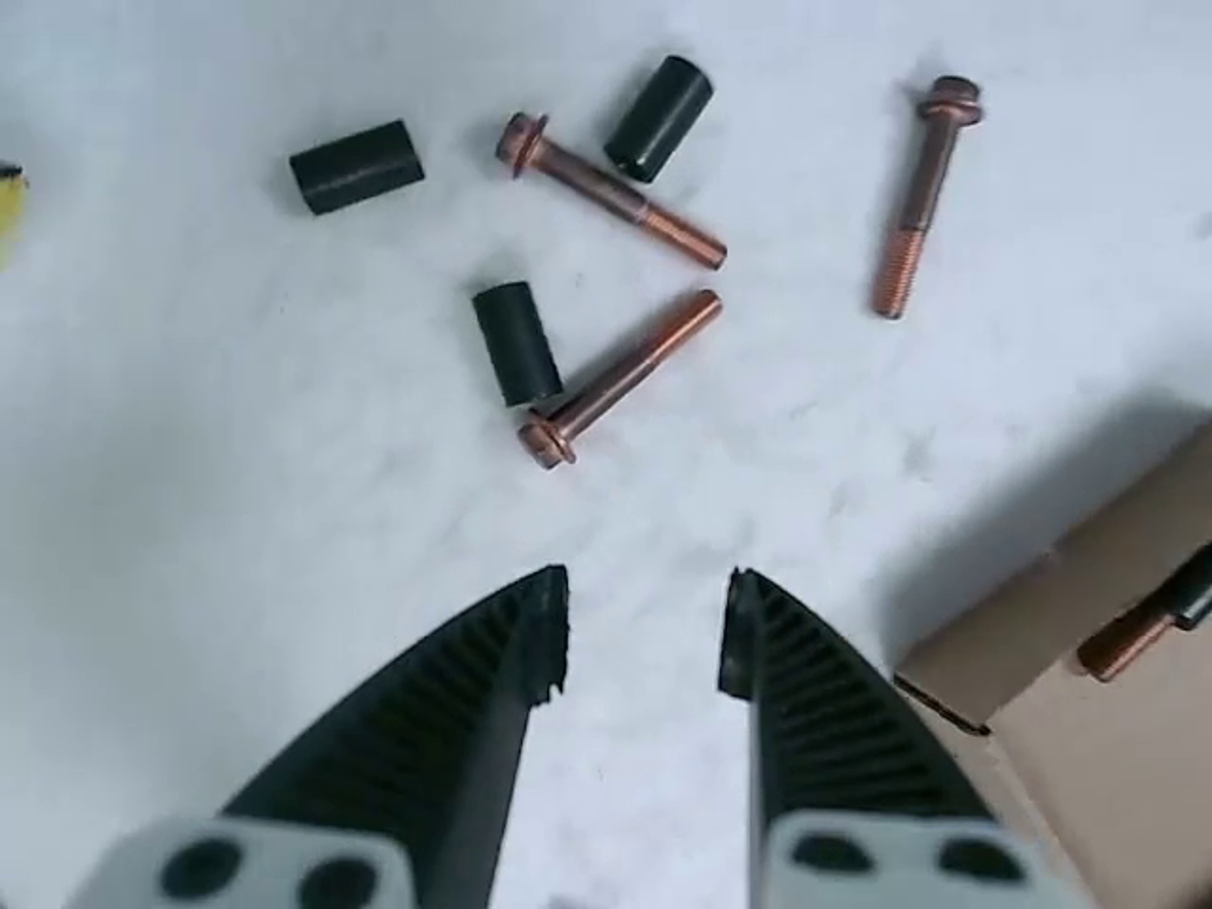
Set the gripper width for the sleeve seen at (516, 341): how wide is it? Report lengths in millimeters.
Approximately 16 millimeters
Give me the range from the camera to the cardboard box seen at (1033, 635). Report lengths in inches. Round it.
Approximately 10 inches
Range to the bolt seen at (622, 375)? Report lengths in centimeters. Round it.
Approximately 25 centimeters
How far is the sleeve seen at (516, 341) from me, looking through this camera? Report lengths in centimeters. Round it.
Approximately 24 centimeters
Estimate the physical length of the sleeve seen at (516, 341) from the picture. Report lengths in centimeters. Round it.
Approximately 3 centimeters
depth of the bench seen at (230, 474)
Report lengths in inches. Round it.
Approximately 10 inches
